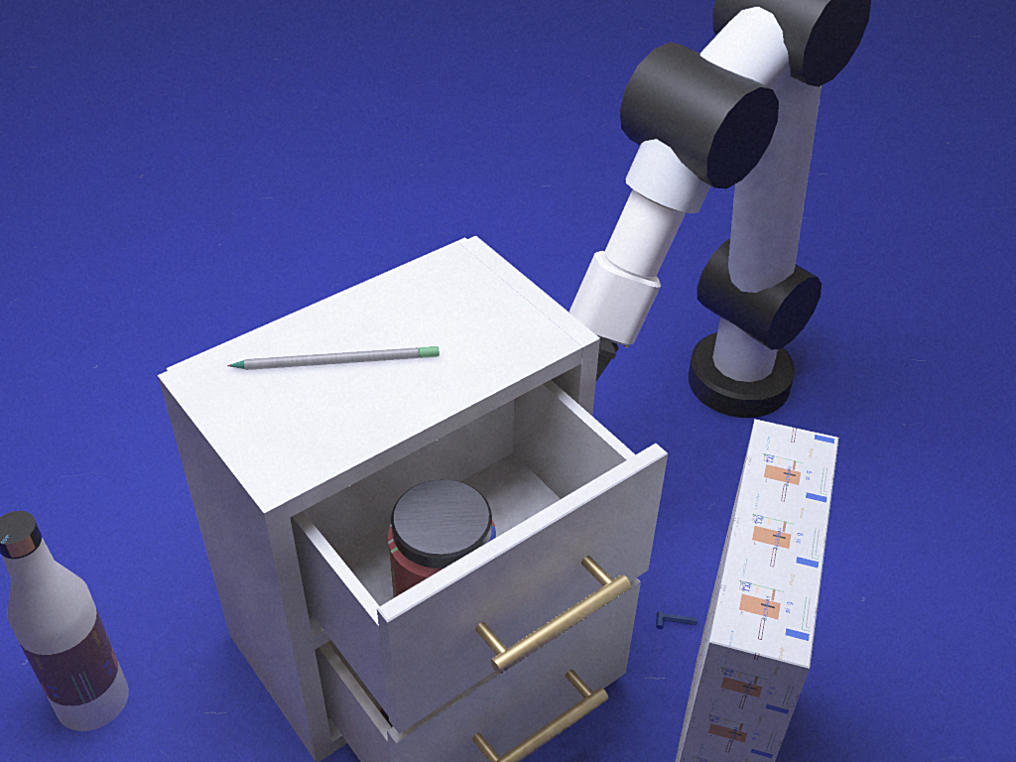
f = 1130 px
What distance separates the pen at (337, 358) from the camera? 78.6 cm.
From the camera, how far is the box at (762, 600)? 67.2 cm.
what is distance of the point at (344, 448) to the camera 73.4 cm.
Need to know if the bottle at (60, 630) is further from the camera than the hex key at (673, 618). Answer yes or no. No.
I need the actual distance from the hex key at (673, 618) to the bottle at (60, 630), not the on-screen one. 51.4 cm.
